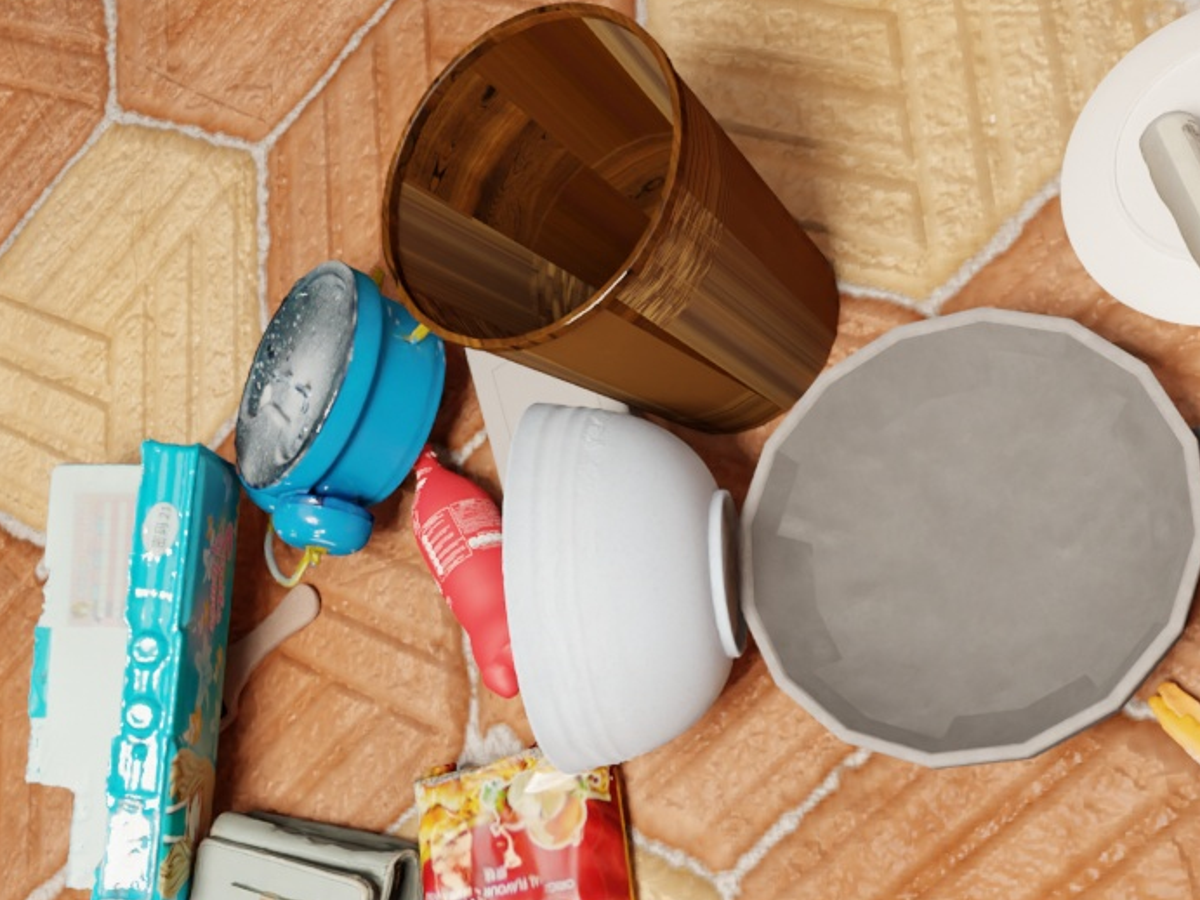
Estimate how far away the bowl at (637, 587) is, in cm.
63.7
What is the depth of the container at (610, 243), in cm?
64.4
